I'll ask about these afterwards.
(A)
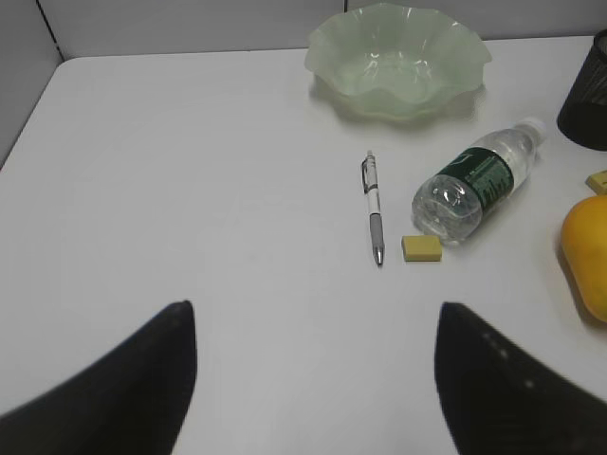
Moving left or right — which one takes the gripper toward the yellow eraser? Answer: right
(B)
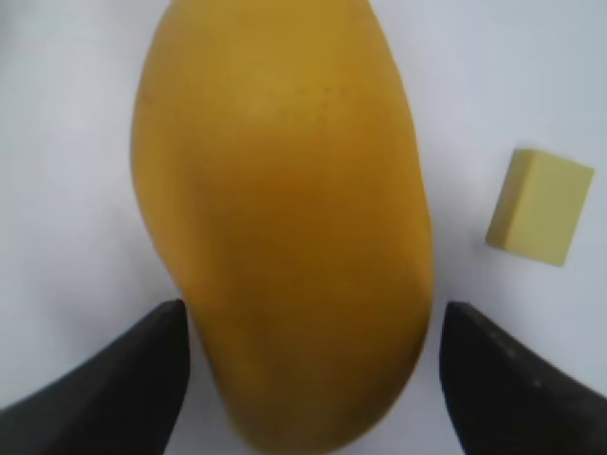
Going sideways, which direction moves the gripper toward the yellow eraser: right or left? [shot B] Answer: right
